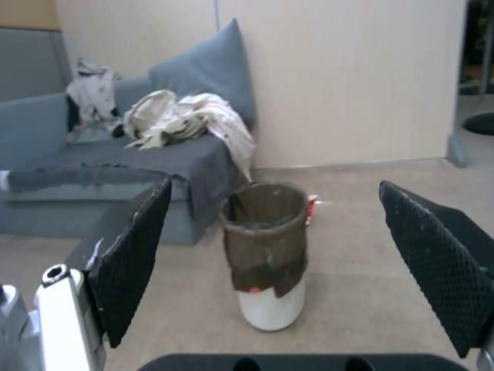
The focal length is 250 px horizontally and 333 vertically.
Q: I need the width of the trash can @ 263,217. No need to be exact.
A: 0.20 m
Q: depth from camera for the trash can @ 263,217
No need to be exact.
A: 0.80 m
